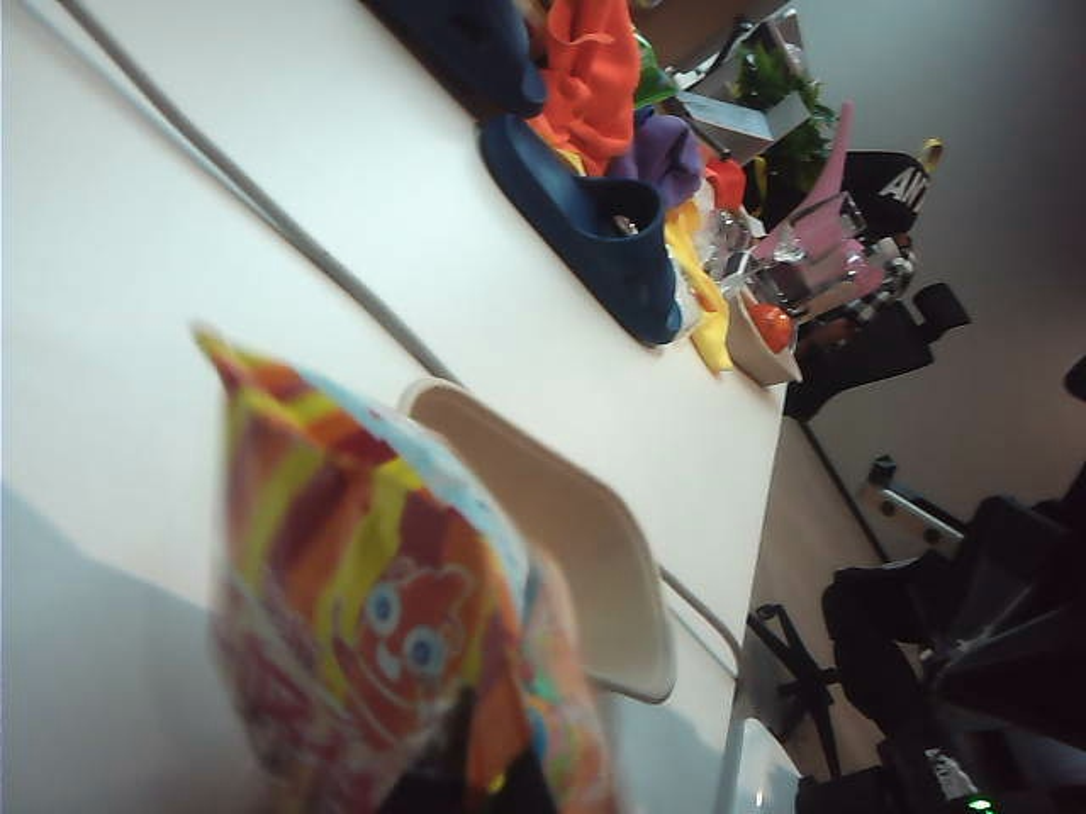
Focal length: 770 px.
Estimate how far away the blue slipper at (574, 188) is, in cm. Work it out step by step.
Actual size ≈ 23.1 cm
Edges: (511, 116), (678, 306)
Size in the image = √((678 - 511)² + (306 - 116)²) = 253 px
Depth = focal length · actual size / size in the image = 770 · 23.1 / 253 = 70.3 cm
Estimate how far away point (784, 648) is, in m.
2.65
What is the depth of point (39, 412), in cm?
22.4
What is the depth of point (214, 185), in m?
0.33
